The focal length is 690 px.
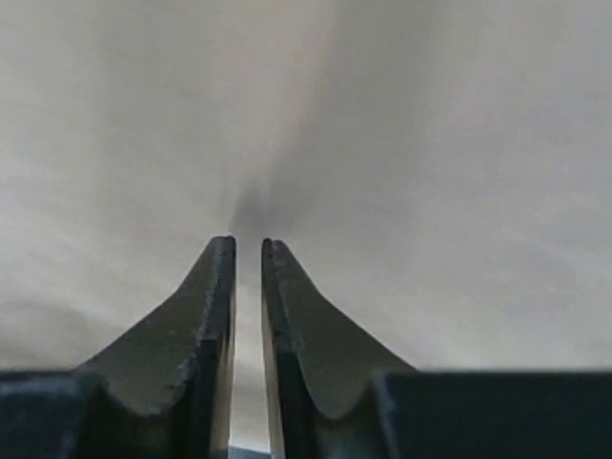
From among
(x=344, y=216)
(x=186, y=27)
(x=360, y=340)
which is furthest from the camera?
(x=344, y=216)

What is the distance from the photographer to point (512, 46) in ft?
0.46

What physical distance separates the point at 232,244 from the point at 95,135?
38 millimetres

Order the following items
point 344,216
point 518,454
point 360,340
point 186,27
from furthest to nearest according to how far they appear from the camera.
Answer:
point 344,216, point 186,27, point 360,340, point 518,454

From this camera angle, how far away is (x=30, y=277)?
0.16 meters

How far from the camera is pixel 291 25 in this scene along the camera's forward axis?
0.14 meters

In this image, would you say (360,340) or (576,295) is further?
(576,295)

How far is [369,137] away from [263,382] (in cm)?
6.9

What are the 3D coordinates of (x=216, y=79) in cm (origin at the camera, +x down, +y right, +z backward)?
(-3.1, -1.9, -13.9)

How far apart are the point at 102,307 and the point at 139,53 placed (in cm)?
6.3

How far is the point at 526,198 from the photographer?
15.5cm

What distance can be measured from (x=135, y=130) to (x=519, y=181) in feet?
0.28

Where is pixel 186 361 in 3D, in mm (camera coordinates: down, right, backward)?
(16, -15, -84)

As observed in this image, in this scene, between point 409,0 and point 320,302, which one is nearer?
point 320,302

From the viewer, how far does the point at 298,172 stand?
0.490 feet

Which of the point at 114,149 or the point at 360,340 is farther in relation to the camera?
the point at 114,149

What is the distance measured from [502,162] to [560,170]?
0.51 inches

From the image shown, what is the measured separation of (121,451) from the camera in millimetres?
45

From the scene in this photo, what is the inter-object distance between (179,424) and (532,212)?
112mm

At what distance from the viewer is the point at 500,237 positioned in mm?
159

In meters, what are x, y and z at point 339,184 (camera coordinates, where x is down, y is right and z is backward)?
(-0.010, 0.007, -0.151)

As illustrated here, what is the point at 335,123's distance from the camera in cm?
14.5

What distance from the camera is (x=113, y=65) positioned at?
13.7cm
